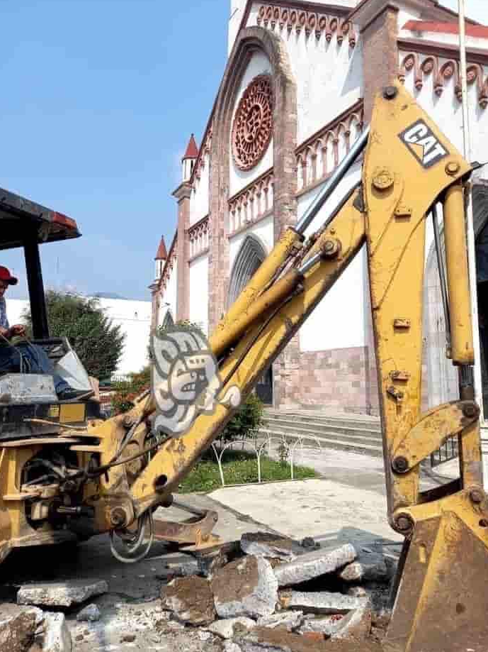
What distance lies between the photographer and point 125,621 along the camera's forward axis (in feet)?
12.2

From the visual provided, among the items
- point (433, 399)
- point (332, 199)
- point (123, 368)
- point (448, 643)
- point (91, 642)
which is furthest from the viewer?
point (123, 368)

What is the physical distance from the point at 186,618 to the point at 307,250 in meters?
2.41

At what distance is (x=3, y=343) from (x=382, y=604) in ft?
10.2

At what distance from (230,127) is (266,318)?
1939 cm

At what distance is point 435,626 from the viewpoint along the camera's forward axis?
285 centimetres

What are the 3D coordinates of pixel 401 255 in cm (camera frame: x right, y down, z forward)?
(89, -40, 329)

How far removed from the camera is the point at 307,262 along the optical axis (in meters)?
3.55

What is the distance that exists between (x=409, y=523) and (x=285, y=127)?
15991 mm

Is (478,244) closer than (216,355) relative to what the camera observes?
No

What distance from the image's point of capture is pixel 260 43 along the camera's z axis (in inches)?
747

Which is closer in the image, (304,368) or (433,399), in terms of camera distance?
(433,399)

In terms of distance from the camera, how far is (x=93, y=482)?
3.92 meters

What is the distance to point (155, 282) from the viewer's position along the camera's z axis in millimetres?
26693

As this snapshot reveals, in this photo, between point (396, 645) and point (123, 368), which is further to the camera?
point (123, 368)

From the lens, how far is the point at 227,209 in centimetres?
2119

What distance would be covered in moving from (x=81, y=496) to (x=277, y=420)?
11.8 meters

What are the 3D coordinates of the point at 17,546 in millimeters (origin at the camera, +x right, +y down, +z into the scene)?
(-1397, 1358, 3592)

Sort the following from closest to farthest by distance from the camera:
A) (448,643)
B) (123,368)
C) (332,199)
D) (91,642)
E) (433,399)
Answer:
(448,643) < (91,642) < (433,399) < (332,199) < (123,368)

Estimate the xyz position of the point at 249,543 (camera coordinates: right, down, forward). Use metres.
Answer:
(0.04, 1.65, 4.44)

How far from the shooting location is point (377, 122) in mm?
3450

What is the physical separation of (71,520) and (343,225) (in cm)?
261

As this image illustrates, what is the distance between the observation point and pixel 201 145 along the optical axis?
913 inches
